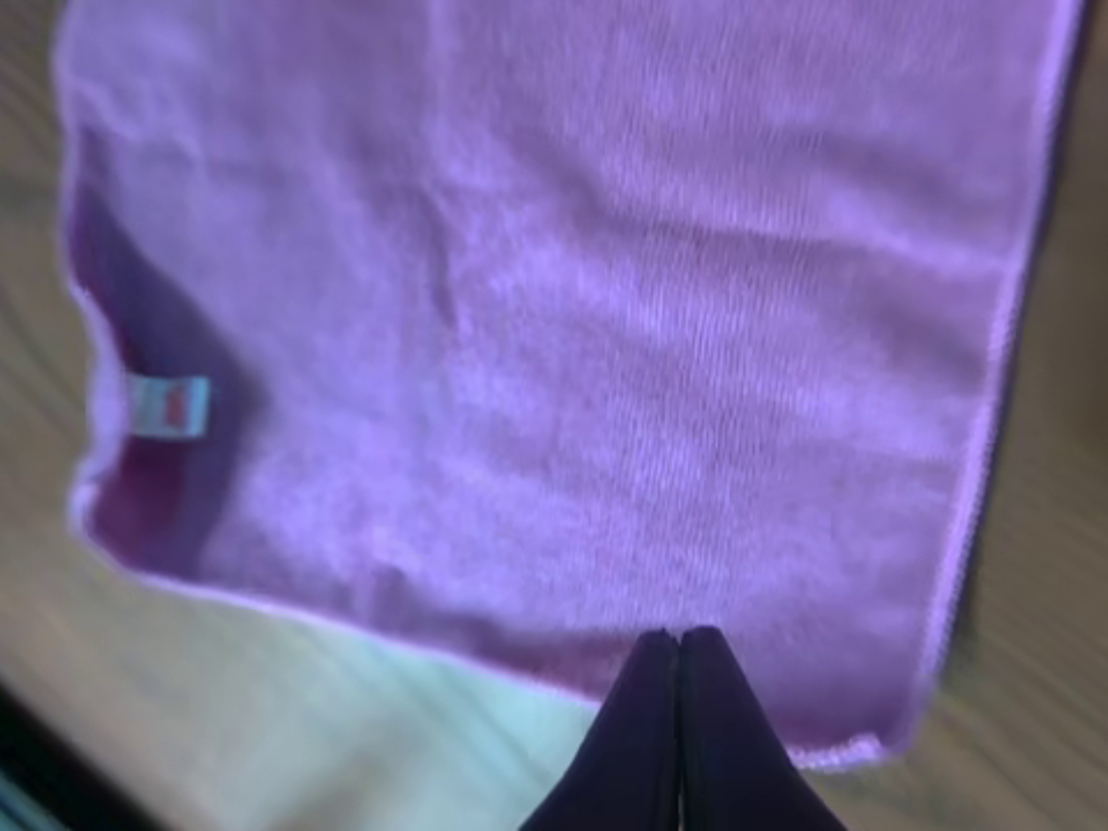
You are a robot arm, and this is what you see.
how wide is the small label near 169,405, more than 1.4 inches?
nope
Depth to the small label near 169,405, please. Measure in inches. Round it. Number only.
10
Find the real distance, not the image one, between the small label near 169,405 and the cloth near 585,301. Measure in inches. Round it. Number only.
6
